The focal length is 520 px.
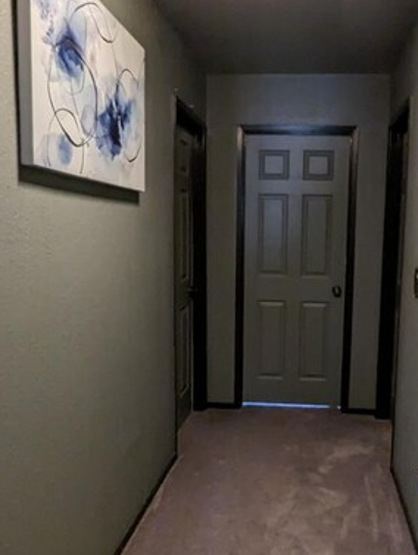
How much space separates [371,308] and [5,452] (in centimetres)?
272

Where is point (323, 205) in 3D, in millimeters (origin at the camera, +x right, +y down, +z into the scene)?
(833, -510, 3624)

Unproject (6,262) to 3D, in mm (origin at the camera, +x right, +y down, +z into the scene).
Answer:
(-493, -35, 1414)

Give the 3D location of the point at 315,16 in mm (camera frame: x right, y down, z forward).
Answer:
(536, -1263, 2504)

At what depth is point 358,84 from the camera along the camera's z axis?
3.43 metres

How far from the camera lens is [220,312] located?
12.6 feet

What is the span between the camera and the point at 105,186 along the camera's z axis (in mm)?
1970

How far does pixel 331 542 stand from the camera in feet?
7.11

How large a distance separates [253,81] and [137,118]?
1.70 metres

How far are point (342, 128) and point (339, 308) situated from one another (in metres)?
1.26

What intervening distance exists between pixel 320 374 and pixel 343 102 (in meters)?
1.94

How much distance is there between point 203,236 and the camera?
148 inches

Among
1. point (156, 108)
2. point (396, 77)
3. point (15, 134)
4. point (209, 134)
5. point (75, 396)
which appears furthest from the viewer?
point (209, 134)

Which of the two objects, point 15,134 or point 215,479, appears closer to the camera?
point 15,134

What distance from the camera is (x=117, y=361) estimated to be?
2.14 m

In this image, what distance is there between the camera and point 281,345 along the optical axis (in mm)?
3823

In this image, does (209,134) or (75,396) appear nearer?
(75,396)

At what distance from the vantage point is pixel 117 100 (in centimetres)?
196

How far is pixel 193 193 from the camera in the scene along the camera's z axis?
12.0 ft

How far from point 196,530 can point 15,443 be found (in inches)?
47.4

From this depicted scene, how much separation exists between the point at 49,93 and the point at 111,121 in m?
0.41

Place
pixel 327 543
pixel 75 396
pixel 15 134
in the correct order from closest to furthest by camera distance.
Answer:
pixel 15 134 < pixel 75 396 < pixel 327 543

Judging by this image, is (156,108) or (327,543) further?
(156,108)
